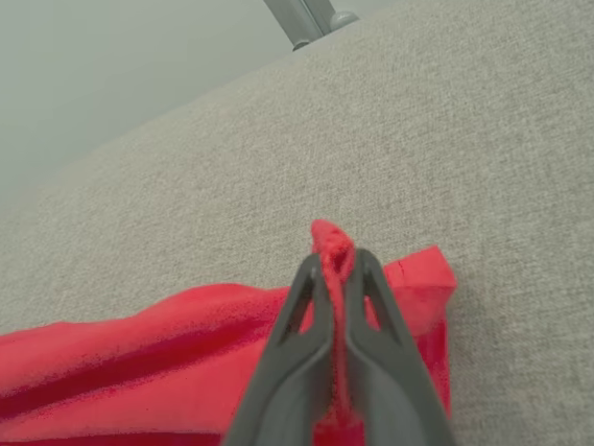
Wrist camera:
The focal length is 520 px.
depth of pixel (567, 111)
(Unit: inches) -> About 7.1in
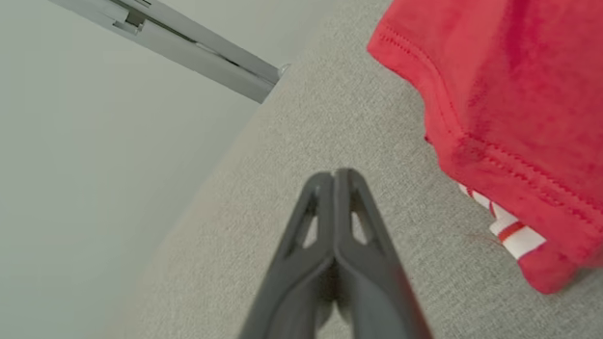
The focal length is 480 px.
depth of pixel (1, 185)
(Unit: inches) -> About 34.0in
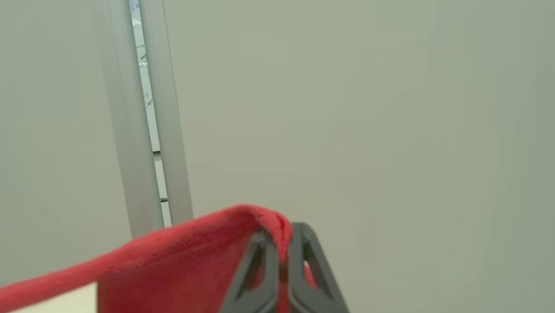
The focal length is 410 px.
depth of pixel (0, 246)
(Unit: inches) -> About 19.9in
